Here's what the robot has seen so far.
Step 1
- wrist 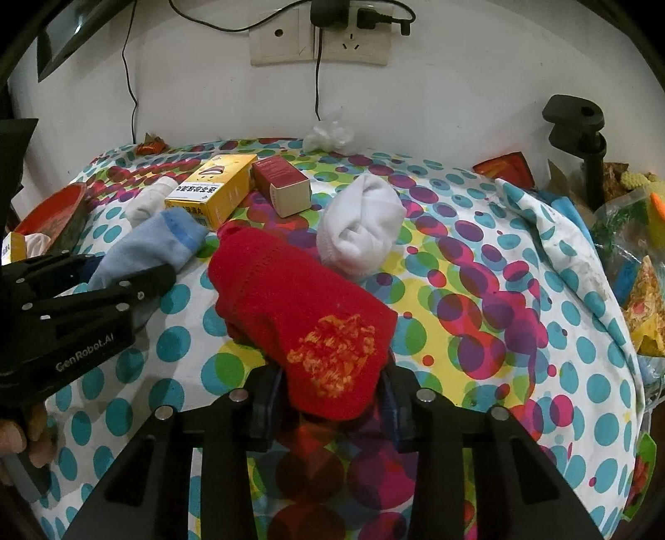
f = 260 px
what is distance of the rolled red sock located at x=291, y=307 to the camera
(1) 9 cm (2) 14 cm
1
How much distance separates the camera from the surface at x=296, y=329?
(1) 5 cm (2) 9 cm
2
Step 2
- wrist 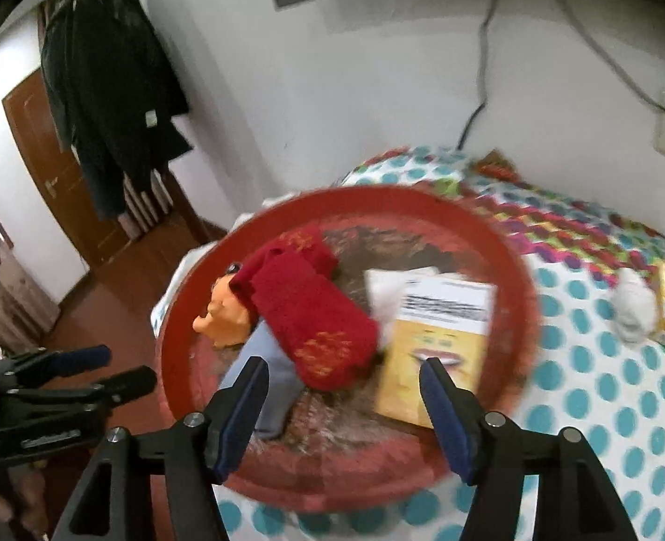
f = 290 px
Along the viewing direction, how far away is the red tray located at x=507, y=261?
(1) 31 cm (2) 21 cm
2
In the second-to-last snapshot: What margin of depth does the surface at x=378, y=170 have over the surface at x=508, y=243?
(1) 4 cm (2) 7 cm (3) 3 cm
2
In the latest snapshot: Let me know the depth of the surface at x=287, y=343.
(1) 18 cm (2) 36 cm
1
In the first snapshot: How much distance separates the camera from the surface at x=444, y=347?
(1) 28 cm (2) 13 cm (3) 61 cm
2
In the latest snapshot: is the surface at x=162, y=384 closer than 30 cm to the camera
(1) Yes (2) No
1
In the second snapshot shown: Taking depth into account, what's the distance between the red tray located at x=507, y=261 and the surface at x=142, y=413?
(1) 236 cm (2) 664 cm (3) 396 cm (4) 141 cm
4
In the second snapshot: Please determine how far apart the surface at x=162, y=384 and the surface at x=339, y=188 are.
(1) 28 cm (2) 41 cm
1
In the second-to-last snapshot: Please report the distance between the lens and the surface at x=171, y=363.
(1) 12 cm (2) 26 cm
1
